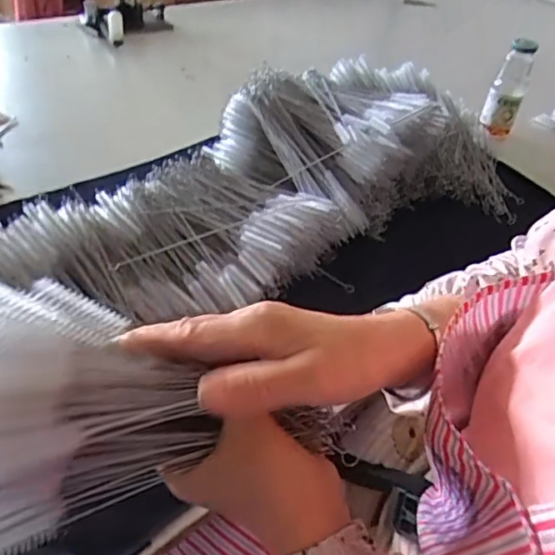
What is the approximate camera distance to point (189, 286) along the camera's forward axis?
541 mm

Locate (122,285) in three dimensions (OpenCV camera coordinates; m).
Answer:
(-0.150, 0.008, 0.526)

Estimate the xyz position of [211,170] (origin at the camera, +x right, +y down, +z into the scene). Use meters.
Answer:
(-0.084, -0.136, 0.686)

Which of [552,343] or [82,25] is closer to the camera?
[552,343]

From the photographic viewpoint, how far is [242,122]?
718mm

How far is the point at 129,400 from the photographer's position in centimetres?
27.3

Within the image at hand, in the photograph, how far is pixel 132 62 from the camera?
1.211 m

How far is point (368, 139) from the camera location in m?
0.658

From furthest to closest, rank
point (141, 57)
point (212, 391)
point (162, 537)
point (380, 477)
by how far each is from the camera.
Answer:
point (141, 57)
point (380, 477)
point (162, 537)
point (212, 391)

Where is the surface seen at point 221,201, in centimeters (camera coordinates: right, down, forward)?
(-6.2, -8.5, 60.1)

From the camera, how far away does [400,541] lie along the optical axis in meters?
0.401

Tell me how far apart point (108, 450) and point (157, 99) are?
1.196 meters

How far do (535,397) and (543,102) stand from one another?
181.1cm

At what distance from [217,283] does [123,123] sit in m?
0.929

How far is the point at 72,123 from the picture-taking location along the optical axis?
1.245 m

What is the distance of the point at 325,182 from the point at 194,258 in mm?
205

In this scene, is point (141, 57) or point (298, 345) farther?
point (141, 57)

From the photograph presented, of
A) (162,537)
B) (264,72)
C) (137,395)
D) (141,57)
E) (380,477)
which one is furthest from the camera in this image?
(141,57)

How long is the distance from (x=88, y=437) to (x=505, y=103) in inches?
35.96

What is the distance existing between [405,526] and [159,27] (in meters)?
1.236

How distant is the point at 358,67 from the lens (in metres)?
0.852

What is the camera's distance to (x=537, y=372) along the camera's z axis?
0.274 m

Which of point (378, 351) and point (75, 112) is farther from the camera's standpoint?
point (75, 112)
